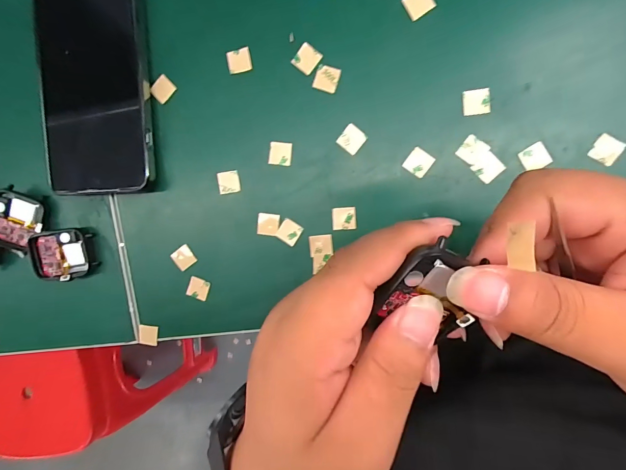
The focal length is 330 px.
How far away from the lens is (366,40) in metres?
0.217

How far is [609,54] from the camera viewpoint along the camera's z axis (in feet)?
0.662

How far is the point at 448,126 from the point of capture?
21.7 centimetres

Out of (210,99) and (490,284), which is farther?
(210,99)

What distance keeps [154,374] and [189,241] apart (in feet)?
3.451

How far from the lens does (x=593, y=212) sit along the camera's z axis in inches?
4.45

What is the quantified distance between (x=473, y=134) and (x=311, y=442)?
199 mm

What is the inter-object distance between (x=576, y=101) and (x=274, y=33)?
0.198 meters

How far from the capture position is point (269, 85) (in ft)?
0.755

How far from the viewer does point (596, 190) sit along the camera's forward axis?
0.371ft

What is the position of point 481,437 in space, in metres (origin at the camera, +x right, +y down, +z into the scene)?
(0.113, 0.136, 0.224)

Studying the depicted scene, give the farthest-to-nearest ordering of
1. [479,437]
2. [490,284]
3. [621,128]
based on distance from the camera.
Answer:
1. [479,437]
2. [621,128]
3. [490,284]

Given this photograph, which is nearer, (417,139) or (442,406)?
(417,139)

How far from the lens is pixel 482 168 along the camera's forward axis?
0.709 feet

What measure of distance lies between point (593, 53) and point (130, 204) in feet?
1.060

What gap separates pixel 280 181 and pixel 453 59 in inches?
5.41

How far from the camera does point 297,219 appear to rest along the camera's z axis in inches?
9.36

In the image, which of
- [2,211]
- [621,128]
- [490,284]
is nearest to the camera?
[490,284]

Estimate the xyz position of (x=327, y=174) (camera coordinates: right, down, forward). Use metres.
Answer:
(0.010, -0.042, 0.231)

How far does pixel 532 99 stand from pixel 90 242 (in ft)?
1.061

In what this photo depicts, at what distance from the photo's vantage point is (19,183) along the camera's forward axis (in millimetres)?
263

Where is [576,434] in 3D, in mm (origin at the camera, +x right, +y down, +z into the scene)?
(173, 131, 219)
